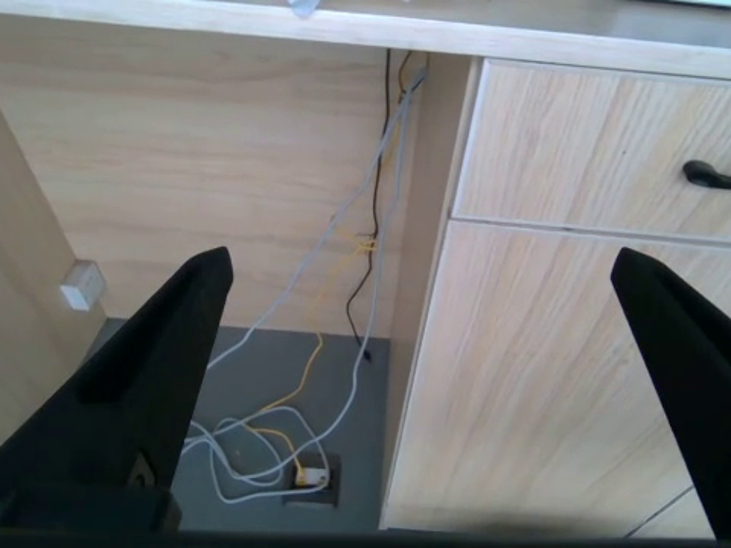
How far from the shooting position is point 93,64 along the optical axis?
862 millimetres

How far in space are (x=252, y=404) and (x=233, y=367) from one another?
0.355 feet

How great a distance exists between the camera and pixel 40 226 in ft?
3.455

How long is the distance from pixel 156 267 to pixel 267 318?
0.276 m

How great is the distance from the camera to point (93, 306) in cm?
125.3

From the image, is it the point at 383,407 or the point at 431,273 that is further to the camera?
the point at 383,407

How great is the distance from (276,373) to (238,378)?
8.6 cm

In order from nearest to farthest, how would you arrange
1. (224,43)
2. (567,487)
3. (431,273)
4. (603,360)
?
(431,273), (603,360), (567,487), (224,43)

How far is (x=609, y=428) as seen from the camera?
59.6 centimetres

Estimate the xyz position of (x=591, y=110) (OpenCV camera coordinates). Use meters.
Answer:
(0.142, -0.102, 0.320)

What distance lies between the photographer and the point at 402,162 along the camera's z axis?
910 mm

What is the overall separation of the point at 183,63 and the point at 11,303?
55.8 centimetres

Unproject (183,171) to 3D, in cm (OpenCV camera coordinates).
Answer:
(-33.9, -19.0, 99.0)

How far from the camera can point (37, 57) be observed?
86.5cm

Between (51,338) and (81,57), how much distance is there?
0.578 metres

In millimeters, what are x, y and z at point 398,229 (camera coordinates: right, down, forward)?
(67, -86, 1027)

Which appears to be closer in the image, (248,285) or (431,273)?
(431,273)

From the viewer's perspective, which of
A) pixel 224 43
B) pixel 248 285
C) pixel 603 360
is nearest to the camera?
pixel 603 360

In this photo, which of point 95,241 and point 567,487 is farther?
point 95,241

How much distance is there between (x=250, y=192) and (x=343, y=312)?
0.372 m

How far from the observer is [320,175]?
963mm

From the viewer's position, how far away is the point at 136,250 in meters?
1.150

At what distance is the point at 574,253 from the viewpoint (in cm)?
40.5
